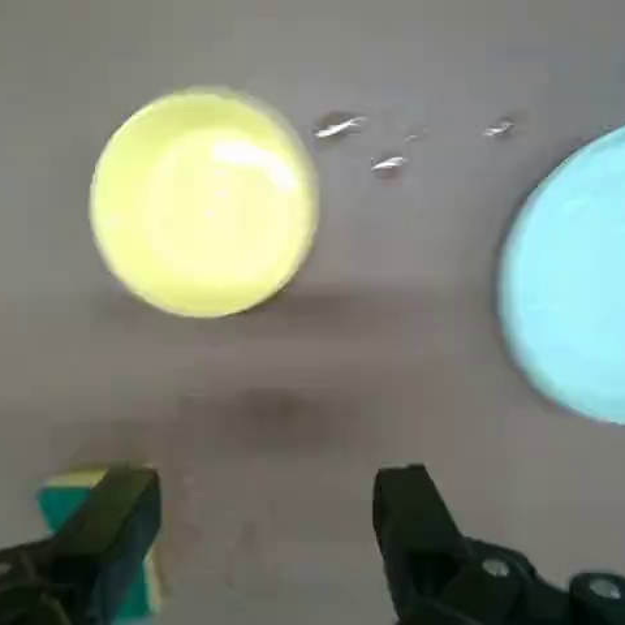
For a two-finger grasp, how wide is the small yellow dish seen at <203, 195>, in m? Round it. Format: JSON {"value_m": 0.13}
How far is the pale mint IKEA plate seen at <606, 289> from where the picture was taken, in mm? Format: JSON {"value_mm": 317}
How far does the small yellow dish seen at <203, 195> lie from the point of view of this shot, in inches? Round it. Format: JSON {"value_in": 12}
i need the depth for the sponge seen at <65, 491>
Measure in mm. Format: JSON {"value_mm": 329}
